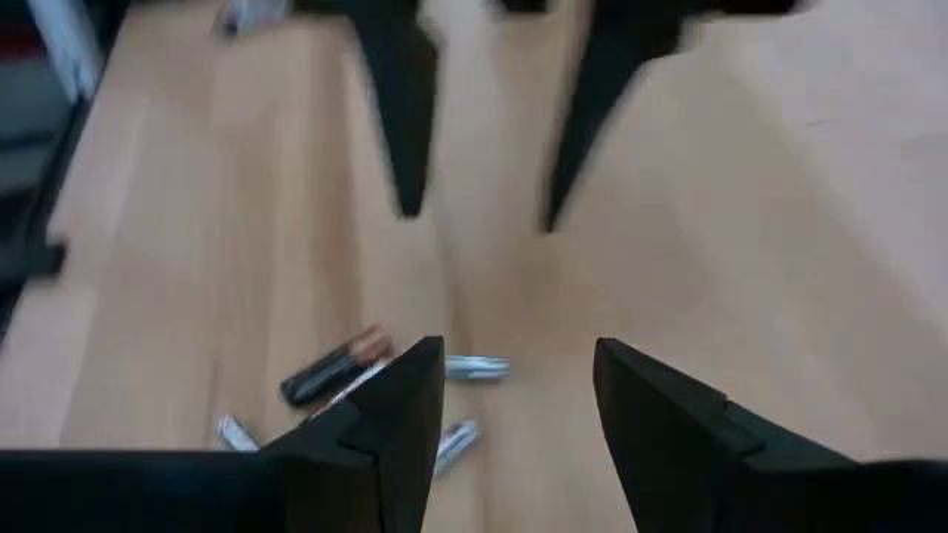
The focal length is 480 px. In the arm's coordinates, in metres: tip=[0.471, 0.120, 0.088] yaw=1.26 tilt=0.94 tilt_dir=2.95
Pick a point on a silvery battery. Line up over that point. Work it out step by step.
Silvery battery: pixel (462, 434)
Spot straight below the gripper: (542, 444)
Offset right in the picture ≈ -0.031 m
Offset up in the picture ≈ 0.004 m
Picture right, in the arm's axes = (cos(yaw), sin(yaw)) = (cos(1.26), sin(1.26)) = (0.306, 0.952)
Picture up, in the arm's axes = (-sin(yaw), cos(yaw)) = (-0.952, 0.306)
Move = offset right × picture right + offset up × picture up = -0.031 × (0.306, 0.952) + 0.004 × (-0.952, 0.306) = (-0.013, -0.028) m
Goal = tip + move = (0.471, 0.120) + (-0.013, -0.028) = (0.458, 0.092) m
Length of the move = √((-0.013)² + (-0.028)²) = 0.031 m
Already lined up (within 0.02 m)? 0.031 ≥ 0.02, so no
